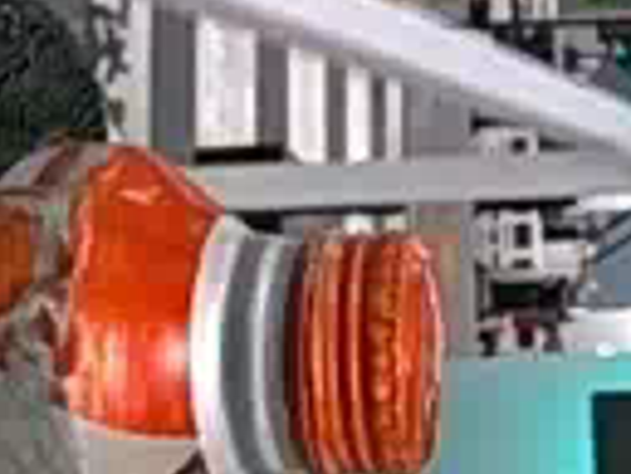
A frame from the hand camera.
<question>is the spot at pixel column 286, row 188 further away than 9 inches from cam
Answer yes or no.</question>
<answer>yes</answer>
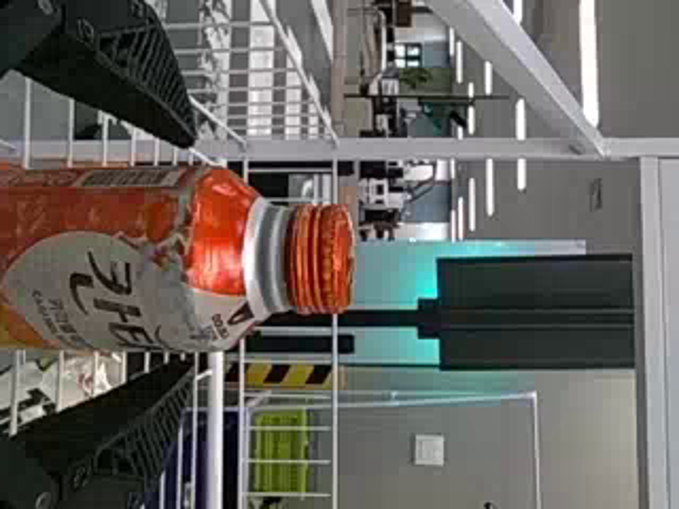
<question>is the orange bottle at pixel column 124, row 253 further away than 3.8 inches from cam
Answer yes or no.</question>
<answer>yes</answer>
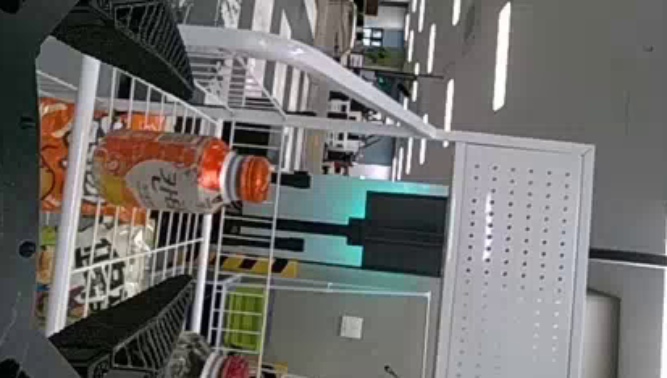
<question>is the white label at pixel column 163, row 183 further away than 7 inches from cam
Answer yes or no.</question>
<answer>yes</answer>
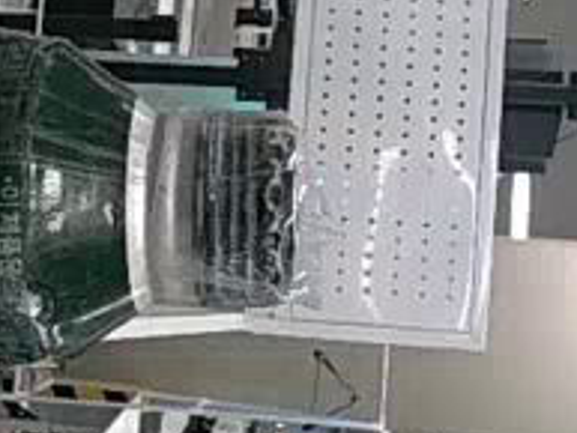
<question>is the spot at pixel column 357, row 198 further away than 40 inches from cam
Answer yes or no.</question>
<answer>no</answer>
